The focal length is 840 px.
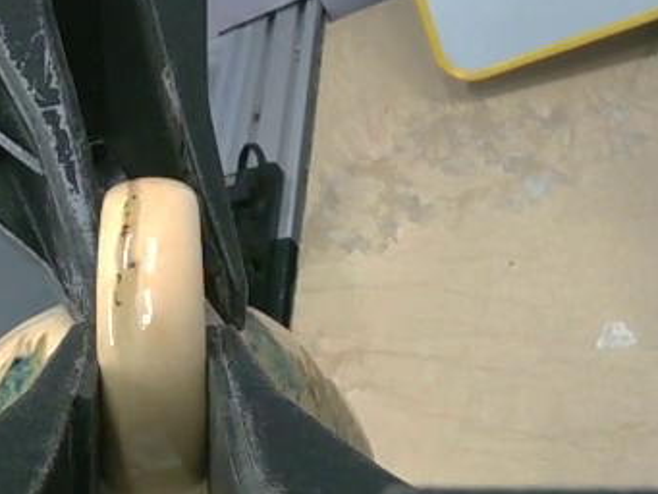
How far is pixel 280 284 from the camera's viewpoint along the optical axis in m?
0.540

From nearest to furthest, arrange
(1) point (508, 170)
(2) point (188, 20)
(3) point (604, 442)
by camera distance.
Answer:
(2) point (188, 20), (3) point (604, 442), (1) point (508, 170)

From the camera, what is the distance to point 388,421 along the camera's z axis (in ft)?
1.493

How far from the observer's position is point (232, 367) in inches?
4.53

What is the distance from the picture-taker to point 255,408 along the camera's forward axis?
0.328 ft

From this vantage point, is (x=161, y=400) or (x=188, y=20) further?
(x=188, y=20)

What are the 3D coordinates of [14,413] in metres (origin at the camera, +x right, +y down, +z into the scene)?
(-0.037, 0.020, 0.095)

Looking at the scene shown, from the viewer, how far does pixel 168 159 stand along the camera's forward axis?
0.535 ft

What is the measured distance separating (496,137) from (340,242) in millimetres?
114

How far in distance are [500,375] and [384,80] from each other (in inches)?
10.40

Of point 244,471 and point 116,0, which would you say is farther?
point 116,0

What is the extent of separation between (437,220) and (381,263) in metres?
0.042

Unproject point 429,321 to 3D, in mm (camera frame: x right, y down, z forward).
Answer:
(53, 41, 482)

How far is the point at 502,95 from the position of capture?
1.840 feet

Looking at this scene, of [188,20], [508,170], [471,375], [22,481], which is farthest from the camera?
[508,170]

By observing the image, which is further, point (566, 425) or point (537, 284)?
point (537, 284)

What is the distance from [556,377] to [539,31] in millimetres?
221

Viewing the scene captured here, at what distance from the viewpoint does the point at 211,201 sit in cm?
15.6

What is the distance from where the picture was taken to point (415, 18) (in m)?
0.652

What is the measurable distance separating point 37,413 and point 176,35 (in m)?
0.090

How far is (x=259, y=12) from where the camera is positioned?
2.453 feet

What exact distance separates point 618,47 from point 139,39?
0.437 metres

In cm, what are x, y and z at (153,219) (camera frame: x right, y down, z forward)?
(-2.8, -0.4, 13.0)
